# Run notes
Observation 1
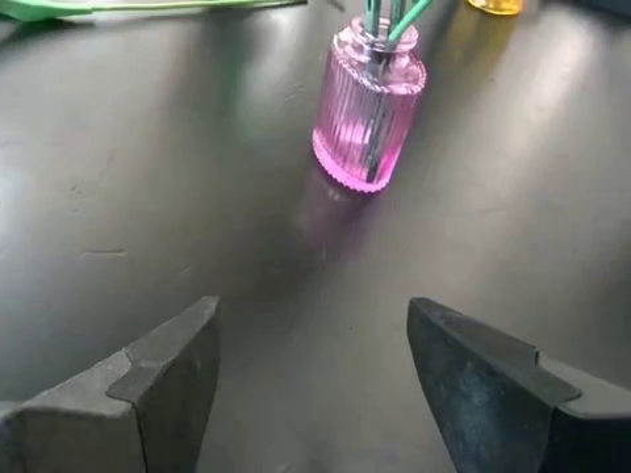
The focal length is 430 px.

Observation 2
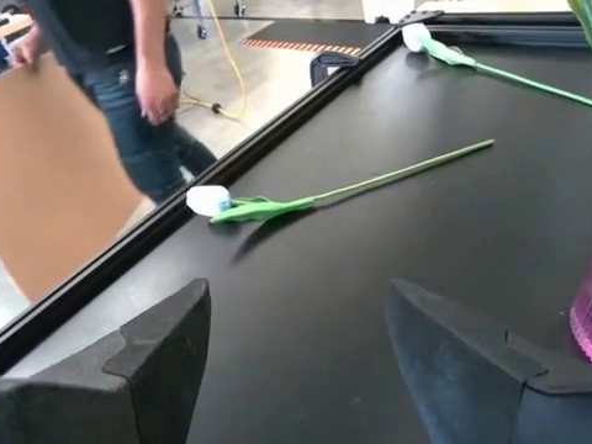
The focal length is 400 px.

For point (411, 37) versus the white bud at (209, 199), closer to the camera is the white bud at (209, 199).
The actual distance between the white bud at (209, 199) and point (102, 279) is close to 0.14 m.
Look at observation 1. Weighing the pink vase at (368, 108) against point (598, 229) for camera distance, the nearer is the pink vase at (368, 108).
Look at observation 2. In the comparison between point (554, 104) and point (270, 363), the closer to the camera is point (270, 363).
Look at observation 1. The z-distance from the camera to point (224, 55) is 0.33 m.
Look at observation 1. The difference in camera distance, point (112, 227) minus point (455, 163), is -0.08 m.
